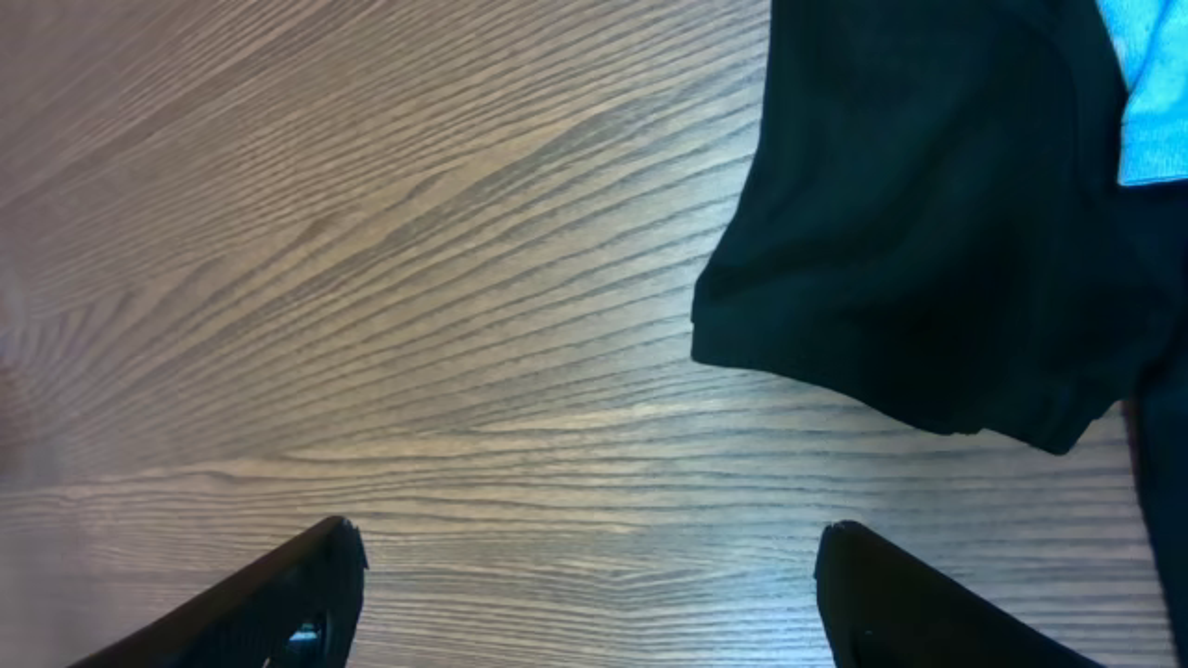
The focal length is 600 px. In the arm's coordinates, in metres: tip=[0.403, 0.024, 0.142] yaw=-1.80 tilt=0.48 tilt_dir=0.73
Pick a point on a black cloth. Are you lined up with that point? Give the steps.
Black cloth: pixel (942, 277)
Spot straight below the gripper: (741, 367)
Error right in the image: about 0.063 m
Error up in the image: about 0.037 m
Image right, in the arm's axes = (cos(yaw), sin(yaw)) = (cos(-1.80), sin(-1.80)) = (-0.227, -0.974)
Image up, in the arm's axes = (-sin(yaw), cos(yaw)) = (0.974, -0.227)
Move = error right * image right + error up * image up = 0.063 * (-0.227, -0.974) + 0.037 * (0.974, -0.227) = (0.022, -0.070) m
Target = tip + move = (0.403, 0.024) + (0.022, -0.070) = (0.425, -0.046) m
Length of the move = sqrt(0.022^2 + (-0.070)^2) = 0.073 m
Lined up (within 0.02 m)? 0.073 >= 0.02, so no
